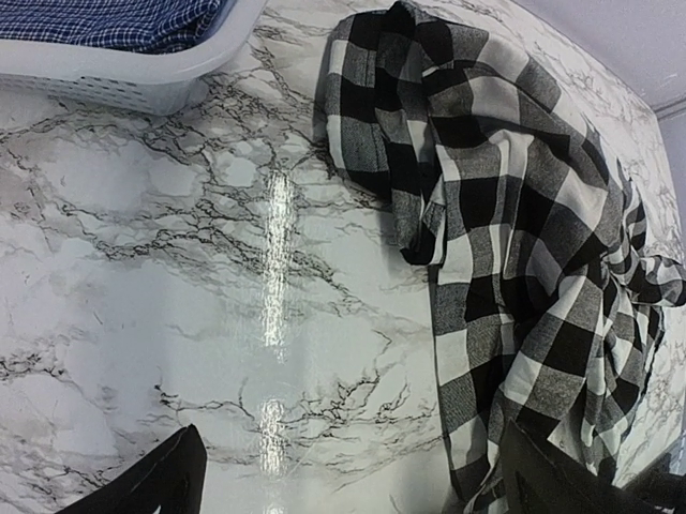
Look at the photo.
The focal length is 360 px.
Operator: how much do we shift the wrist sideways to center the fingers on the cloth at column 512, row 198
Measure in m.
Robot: right by 0.124 m
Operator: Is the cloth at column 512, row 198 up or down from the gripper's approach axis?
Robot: up
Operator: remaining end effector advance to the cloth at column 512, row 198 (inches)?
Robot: 7.6 in
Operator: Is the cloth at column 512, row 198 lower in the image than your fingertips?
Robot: no
